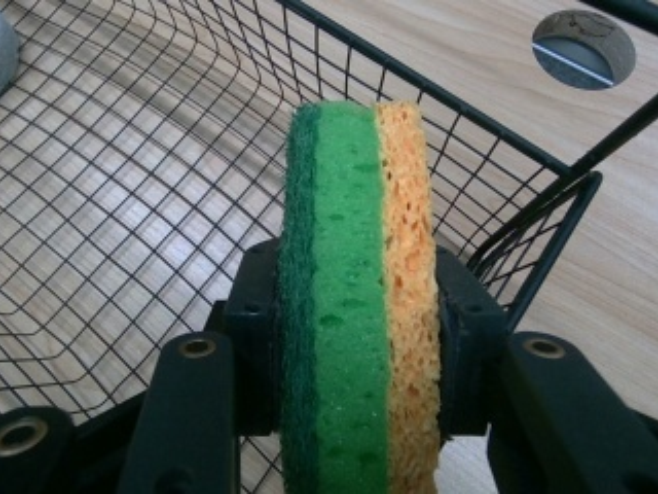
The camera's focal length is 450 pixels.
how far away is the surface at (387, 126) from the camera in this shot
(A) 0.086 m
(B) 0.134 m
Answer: (A)
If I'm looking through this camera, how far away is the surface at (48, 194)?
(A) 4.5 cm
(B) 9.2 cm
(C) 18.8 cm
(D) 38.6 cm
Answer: (C)
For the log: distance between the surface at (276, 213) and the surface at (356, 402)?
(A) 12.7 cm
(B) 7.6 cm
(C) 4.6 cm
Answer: (A)
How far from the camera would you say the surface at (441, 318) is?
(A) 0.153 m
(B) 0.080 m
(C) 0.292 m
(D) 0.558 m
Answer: (B)
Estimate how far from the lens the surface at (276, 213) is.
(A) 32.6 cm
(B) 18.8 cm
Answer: (B)
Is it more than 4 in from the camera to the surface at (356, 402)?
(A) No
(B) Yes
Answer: (A)
